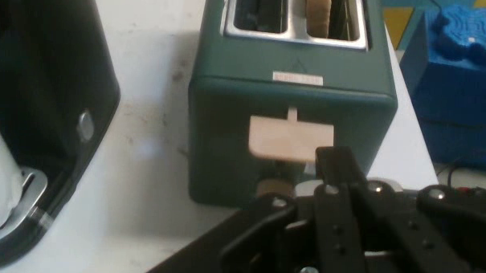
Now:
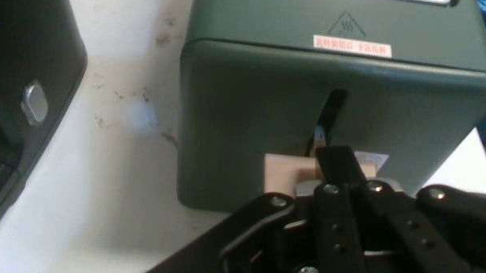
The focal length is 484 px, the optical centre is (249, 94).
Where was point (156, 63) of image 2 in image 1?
[172, 95]
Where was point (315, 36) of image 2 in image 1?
[274, 72]
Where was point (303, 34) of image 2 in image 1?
[266, 72]
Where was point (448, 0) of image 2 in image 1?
[365, 46]
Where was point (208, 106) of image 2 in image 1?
[207, 120]
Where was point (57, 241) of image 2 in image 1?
[100, 228]
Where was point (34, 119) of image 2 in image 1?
[84, 138]
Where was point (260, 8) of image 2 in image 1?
[239, 55]
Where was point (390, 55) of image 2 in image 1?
[322, 83]
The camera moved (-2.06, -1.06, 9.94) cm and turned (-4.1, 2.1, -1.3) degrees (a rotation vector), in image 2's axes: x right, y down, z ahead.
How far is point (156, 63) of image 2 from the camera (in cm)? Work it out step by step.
Match in image 1: (172, 95)
Lens distortion: small
With the camera's turn undone = (172, 95) rotated by (4.1, -2.1, 1.3) degrees = (154, 58)
Disparity in y = 58 - 63 = -5 px, too small to triangulate
Estimated depth: about 36.8 cm
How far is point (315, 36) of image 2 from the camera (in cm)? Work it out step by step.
Match in image 1: (274, 72)
Lens distortion: small
With the camera's turn undone = (274, 72) rotated by (4.1, -2.1, 1.3) degrees = (257, 38)
Disparity in x = 257 - 315 = -58 px
Pixels from centre = 257 - 249 = 8 px
Depth = (focal length * move right - pixels from centre * move ahead) / disparity = (484 * (-2.06) - 8 * 9.94) / (-58) = (-997.04 - 79.52) / (-58) = -1076.56 / (-58) = 18.6 cm
